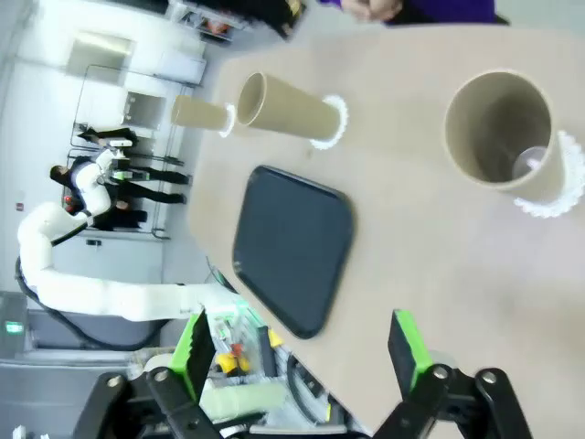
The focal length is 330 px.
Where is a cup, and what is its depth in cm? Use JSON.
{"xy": [272, 105], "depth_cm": 43.8}
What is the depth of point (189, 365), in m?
0.107
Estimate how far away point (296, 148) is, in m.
0.624
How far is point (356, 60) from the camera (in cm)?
50.6
